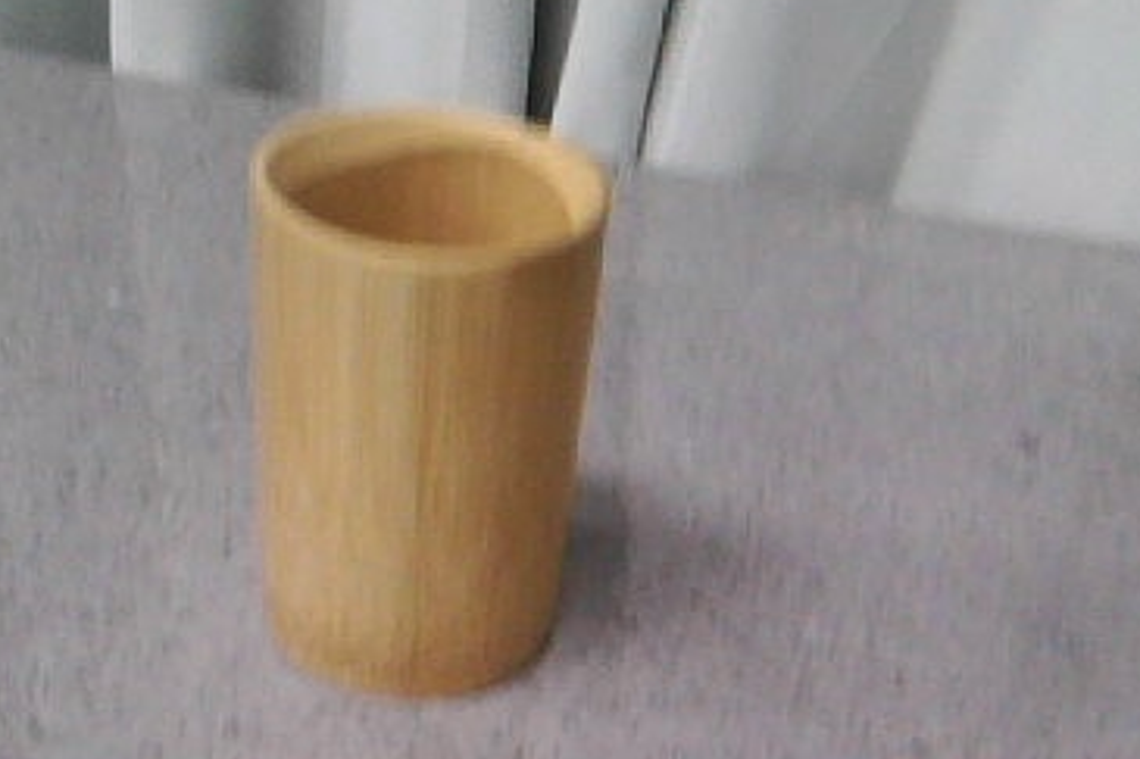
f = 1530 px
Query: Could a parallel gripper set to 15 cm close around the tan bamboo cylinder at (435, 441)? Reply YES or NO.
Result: YES
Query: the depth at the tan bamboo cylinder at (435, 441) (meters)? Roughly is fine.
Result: It's roughly 0.34 m from the lens.
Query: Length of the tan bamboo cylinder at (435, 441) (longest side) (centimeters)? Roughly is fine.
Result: Around 14 cm long.
